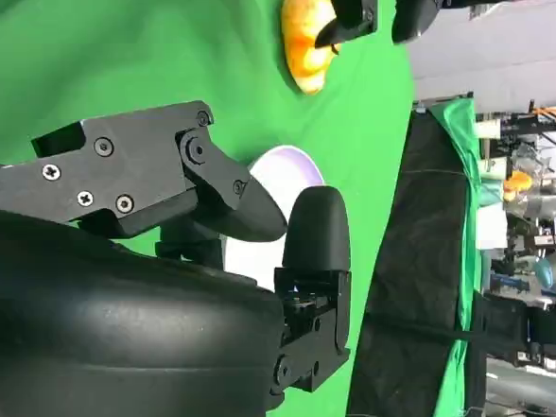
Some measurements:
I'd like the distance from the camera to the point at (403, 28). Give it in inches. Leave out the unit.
9.6
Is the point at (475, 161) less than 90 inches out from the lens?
yes
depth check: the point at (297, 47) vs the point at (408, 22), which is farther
point at (297, 47)
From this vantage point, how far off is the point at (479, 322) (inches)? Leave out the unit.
38.2
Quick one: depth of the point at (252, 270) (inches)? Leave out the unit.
12.8
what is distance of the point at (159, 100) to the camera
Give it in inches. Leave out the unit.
9.7
